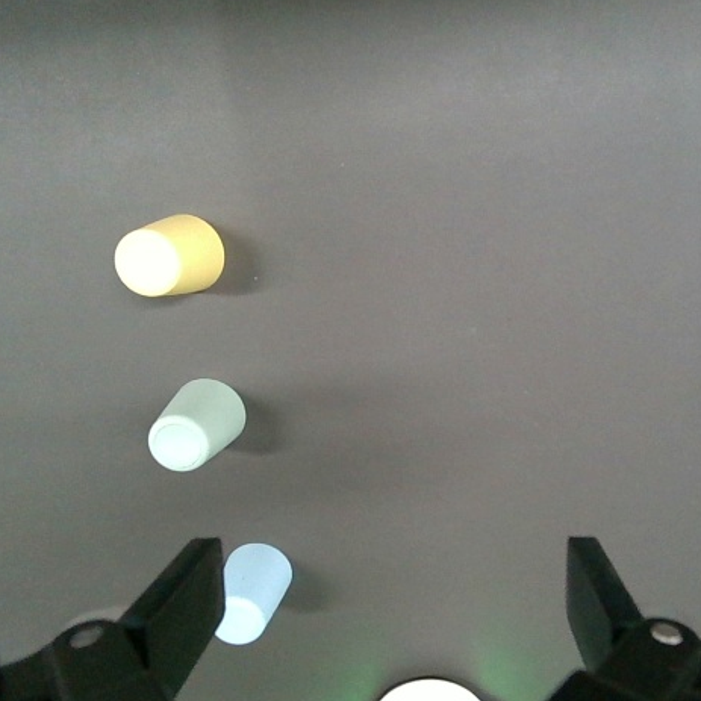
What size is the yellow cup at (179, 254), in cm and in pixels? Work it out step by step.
Real size ≈ 10.1 cm
Endpoints: (115, 260), (223, 251)
Size in pixels = sqrt((223 - 115)^2 + (260 - 251)^2) = 108 px
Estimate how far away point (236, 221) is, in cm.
56.5
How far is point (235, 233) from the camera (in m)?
0.568
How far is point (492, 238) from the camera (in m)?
0.570
